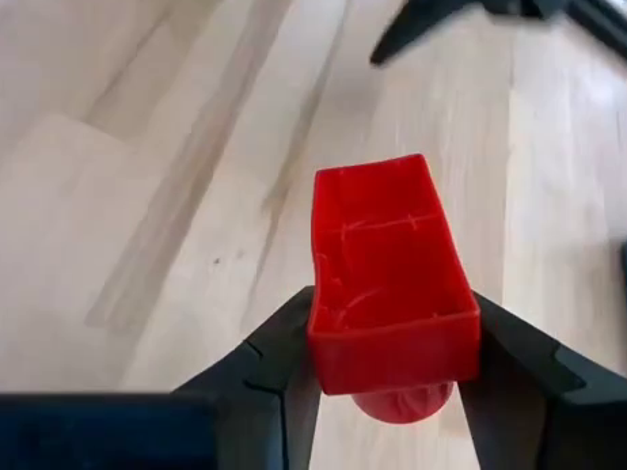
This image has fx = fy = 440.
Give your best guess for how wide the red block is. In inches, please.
1.2 inches wide.
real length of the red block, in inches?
About 2.5 inches, I think.
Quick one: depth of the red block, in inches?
That's 3.5 inches.
